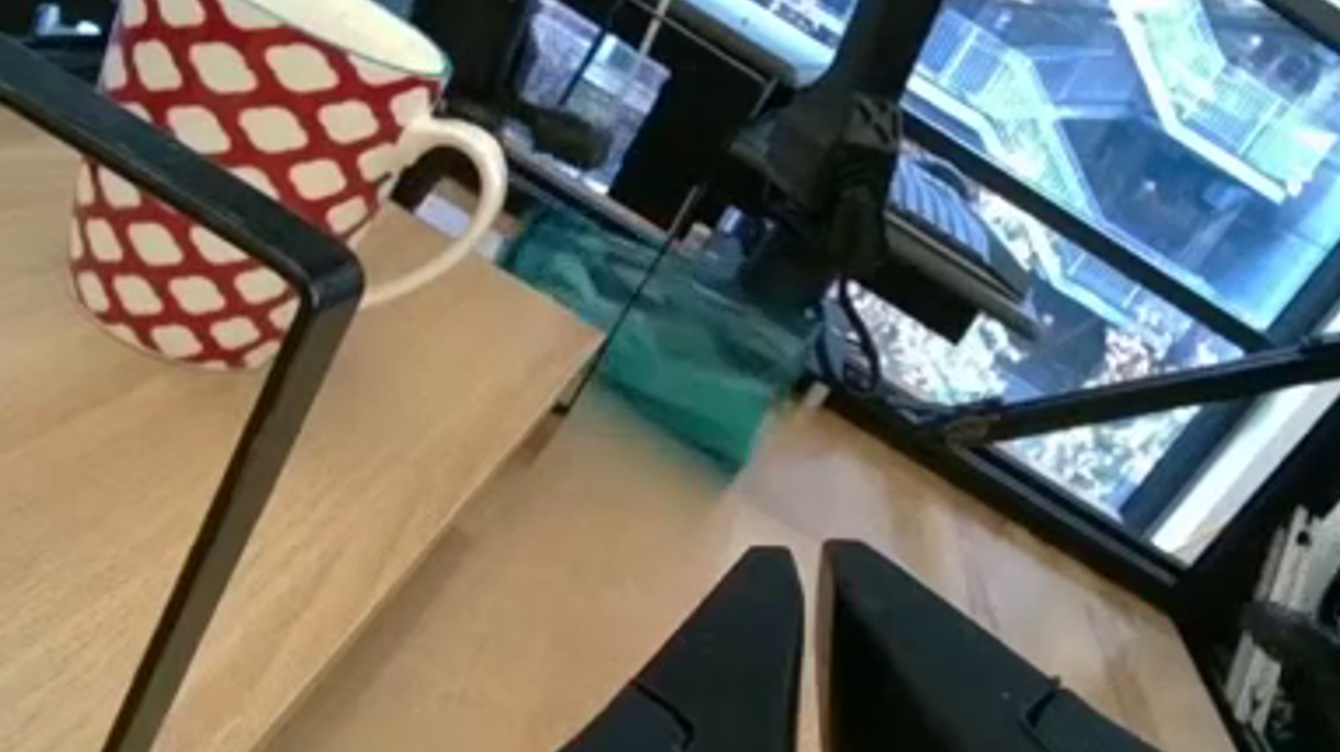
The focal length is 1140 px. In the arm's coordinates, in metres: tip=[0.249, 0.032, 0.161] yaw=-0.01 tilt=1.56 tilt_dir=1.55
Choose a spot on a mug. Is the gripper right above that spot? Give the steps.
Mug: pixel (260, 61)
Going straight down, the gripper lands: below the picture
Offset right in the picture ≈ -0.117 m
Offset up in the picture ≈ 0.182 m
Picture right, in the arm's axes = (cos(yaw), sin(yaw)) = (cos(-0.01), sin(-0.01)) = (1.000, -0.010)
Picture up, in the arm's axes = (-sin(yaw), cos(yaw)) = (0.010, 1.000)
Move = offset right × picture right + offset up × picture up = -0.117 × (1.000, -0.010) + 0.182 × (0.010, 1.000) = (-0.115, 0.183) m
New position = tip + move = (0.249, 0.032) + (-0.115, 0.183) = (0.134, 0.215) m
Distance to move = √((-0.115)² + 0.183²) = 0.216 m
Lined up (within 0.02 m)? 0.216 ≥ 0.02, so no
